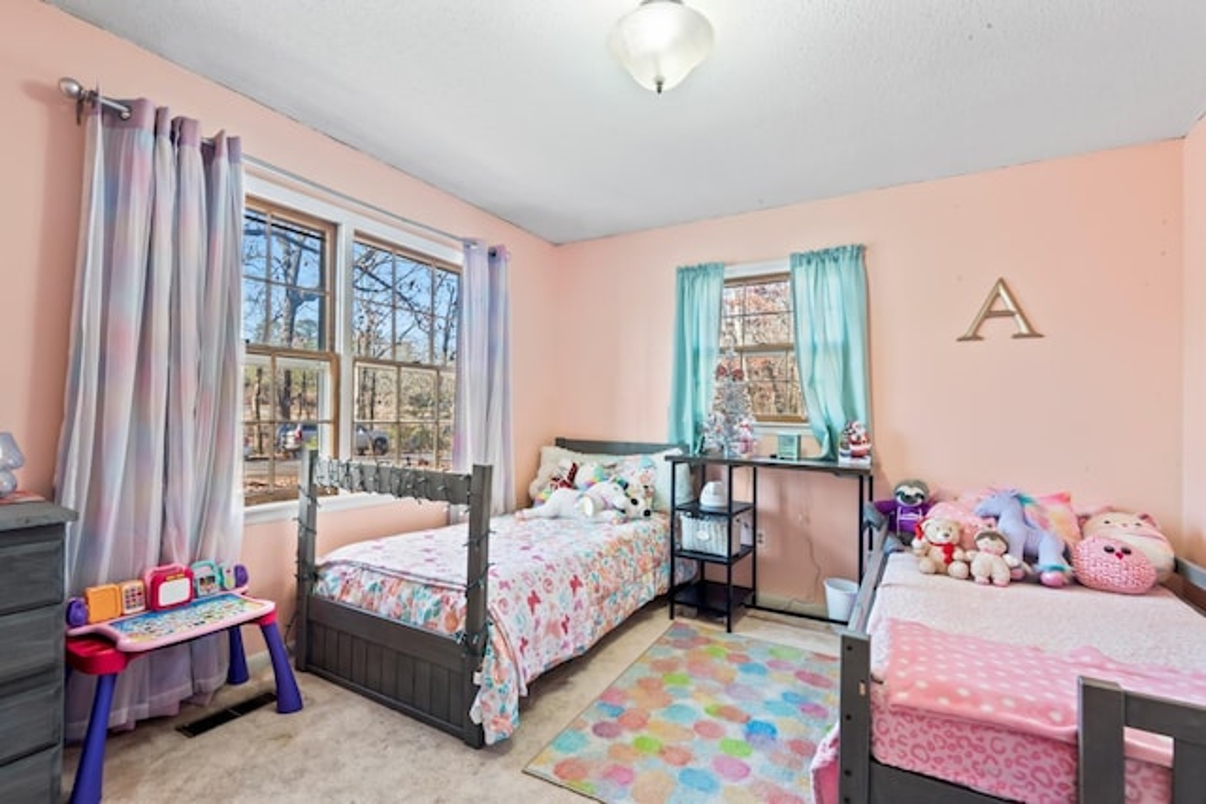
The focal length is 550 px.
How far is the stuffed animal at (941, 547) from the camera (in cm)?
241.4
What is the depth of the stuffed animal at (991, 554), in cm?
230.5
